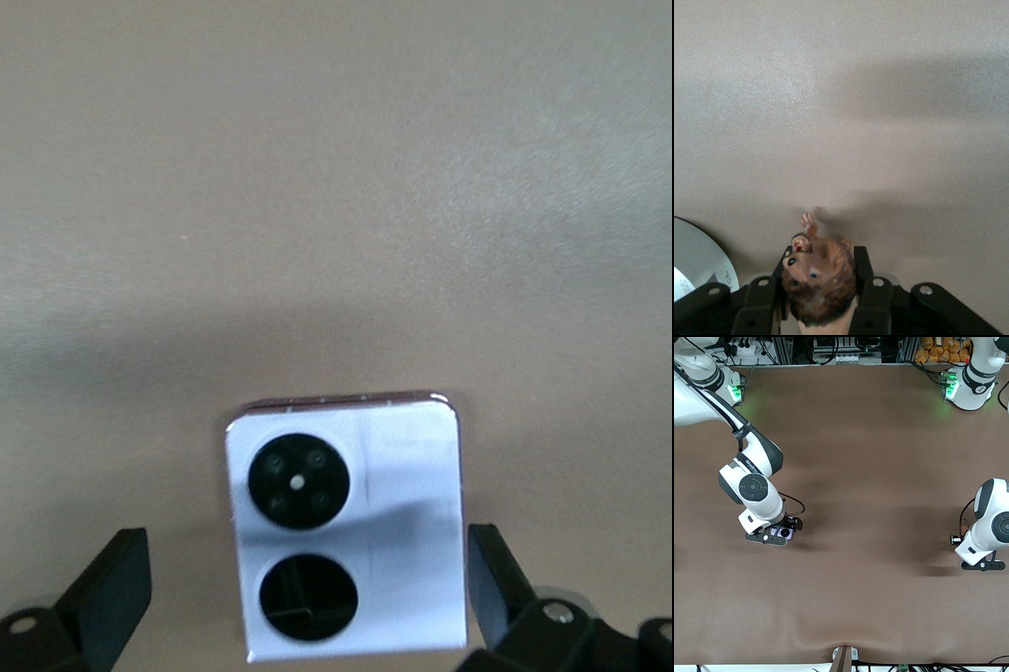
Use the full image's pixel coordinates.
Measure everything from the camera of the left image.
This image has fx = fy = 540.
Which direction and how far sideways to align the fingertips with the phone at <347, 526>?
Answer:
1.2 centimetres right
